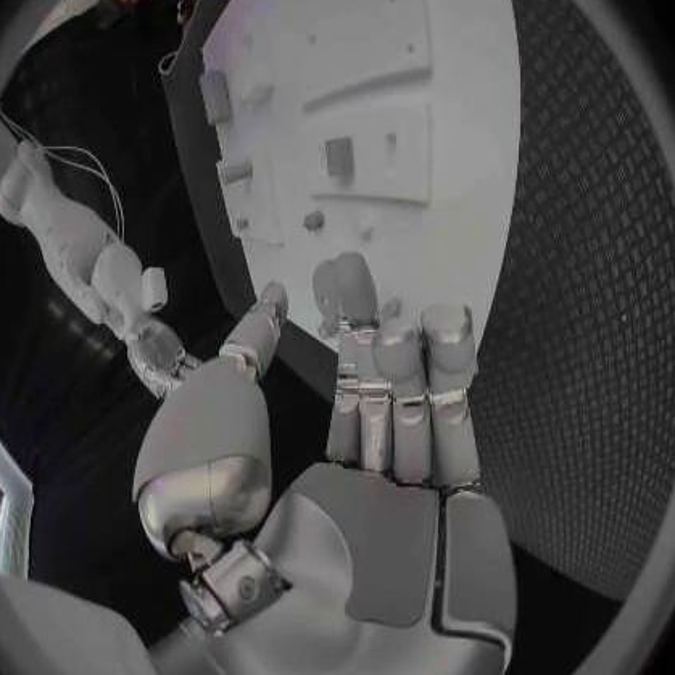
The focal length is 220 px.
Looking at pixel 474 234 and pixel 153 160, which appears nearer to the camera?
pixel 474 234

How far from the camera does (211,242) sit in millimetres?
484

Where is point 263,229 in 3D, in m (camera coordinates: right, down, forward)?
(-0.094, -0.112, 0.258)

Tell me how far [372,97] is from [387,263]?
0.102m

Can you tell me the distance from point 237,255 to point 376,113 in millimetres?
363

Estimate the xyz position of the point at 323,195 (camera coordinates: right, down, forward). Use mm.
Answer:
(-12, -103, 183)

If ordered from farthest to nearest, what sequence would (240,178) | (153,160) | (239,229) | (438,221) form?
(153,160) → (239,229) → (240,178) → (438,221)

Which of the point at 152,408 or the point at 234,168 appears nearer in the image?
the point at 234,168

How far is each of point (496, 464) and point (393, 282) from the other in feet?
0.598

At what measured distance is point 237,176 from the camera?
20.4 centimetres

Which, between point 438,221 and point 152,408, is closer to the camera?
point 438,221

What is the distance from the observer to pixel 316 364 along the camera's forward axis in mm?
372

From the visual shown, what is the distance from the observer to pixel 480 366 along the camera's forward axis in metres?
0.156

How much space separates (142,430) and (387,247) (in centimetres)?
114.6

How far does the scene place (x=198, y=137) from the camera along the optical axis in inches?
11.63

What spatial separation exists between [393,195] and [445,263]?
0.167ft

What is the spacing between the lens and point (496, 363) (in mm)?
144

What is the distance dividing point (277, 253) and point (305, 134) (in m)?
0.144

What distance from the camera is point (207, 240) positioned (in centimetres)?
51.0

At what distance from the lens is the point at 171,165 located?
0.413 meters

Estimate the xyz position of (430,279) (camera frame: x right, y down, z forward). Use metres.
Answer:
(0.069, -0.034, 0.152)

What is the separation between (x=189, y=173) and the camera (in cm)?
40.0

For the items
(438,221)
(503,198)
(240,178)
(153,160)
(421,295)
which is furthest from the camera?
(153,160)
